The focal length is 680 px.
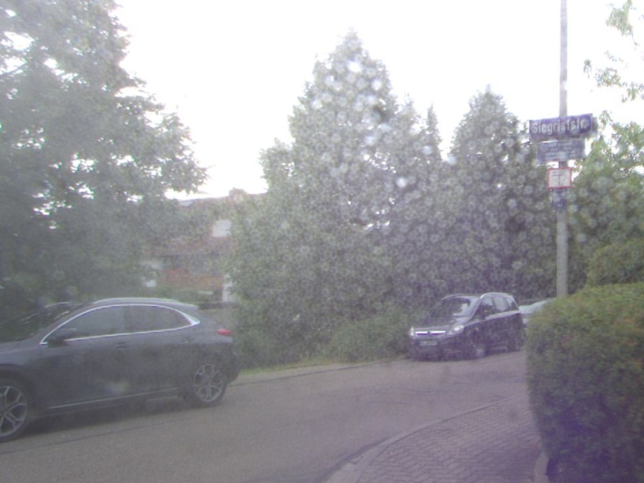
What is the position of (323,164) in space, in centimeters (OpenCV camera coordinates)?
(13, -225, 2131)

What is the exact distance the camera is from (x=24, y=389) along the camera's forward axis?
8.05 meters

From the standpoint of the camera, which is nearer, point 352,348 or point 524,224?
point 352,348

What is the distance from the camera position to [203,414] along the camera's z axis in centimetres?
895

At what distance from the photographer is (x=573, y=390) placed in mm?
4121

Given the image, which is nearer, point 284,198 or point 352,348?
point 352,348

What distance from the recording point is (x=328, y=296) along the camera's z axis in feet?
69.1

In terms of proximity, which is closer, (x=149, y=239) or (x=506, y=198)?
(x=149, y=239)

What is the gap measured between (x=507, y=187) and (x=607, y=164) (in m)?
20.2

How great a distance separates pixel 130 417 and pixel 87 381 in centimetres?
82

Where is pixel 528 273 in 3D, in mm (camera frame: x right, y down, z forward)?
(8530, 1258, 27140)

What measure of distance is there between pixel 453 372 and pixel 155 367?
20.5ft

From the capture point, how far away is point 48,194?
14715mm

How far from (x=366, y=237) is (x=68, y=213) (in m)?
9.95

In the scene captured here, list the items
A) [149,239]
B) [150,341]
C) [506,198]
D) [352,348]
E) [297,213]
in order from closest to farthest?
[150,341]
[149,239]
[352,348]
[297,213]
[506,198]

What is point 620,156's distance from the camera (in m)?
8.14

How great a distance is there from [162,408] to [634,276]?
21.7 feet

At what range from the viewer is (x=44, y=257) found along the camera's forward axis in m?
16.0

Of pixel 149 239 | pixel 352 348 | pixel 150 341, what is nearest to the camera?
pixel 150 341

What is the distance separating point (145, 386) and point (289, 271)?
40.3 feet

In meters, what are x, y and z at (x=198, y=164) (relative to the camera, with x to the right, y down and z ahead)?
(-2.60, -1.59, 15.87)

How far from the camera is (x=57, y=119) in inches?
521

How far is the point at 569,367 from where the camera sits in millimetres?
4204
